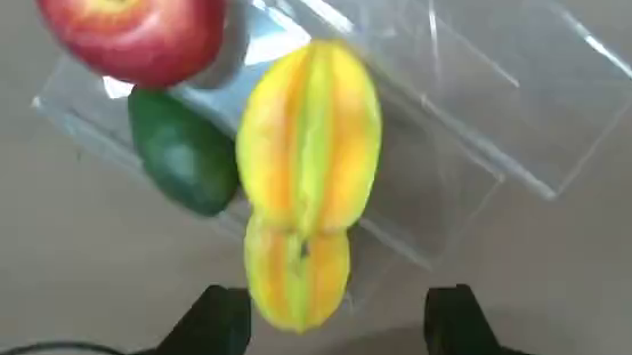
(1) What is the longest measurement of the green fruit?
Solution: Approx. 79 mm
